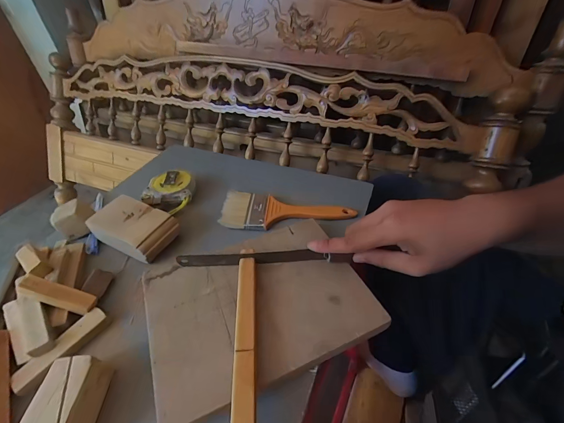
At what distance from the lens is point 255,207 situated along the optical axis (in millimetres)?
417

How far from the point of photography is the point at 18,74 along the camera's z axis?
3.576 feet

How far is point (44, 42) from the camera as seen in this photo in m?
1.077

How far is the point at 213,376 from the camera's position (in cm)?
25.0

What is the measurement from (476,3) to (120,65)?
100.9 cm

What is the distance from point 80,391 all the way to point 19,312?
131 millimetres

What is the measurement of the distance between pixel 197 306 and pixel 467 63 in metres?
0.736

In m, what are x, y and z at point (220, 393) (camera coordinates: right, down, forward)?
(-0.051, 0.151, 0.240)

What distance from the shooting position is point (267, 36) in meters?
0.774

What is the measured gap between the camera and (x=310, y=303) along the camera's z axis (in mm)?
293

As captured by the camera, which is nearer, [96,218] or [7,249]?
[96,218]

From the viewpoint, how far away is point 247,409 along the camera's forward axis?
21.7 centimetres

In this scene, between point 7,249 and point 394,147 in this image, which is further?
point 7,249

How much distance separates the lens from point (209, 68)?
2.689 feet

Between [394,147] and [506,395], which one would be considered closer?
[506,395]

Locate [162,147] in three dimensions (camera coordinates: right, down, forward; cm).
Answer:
(-39.4, -21.0, 94.5)

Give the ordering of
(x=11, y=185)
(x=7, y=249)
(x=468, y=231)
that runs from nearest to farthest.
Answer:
(x=468, y=231)
(x=7, y=249)
(x=11, y=185)

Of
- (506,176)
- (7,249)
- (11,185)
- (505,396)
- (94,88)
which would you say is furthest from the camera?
(11,185)

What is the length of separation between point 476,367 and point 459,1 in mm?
736

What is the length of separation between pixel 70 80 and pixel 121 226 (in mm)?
1022

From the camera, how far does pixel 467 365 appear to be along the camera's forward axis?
357 millimetres

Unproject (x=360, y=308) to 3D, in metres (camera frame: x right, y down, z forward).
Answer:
(0.078, 0.097, 0.286)

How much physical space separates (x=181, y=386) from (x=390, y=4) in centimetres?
81.6
